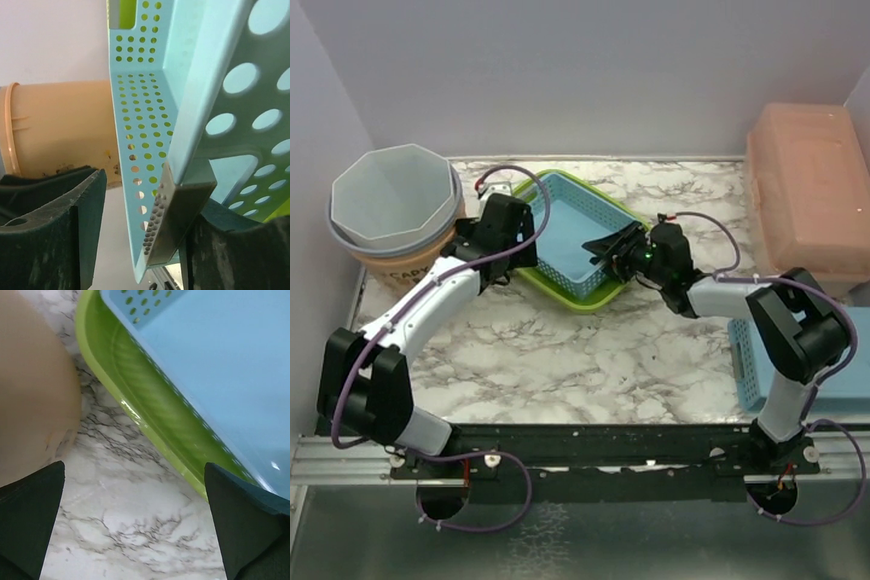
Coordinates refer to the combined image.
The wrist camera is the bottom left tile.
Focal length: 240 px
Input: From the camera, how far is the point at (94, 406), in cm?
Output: 28.3 centimetres.
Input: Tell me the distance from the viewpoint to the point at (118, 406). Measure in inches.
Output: 11.1 inches.
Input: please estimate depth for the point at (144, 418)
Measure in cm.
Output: 20.3 centimetres.
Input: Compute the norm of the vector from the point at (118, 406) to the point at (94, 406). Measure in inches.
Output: 1.1 inches.
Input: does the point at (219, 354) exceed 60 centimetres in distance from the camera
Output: No.
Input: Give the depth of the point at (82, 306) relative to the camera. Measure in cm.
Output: 19.9 centimetres.
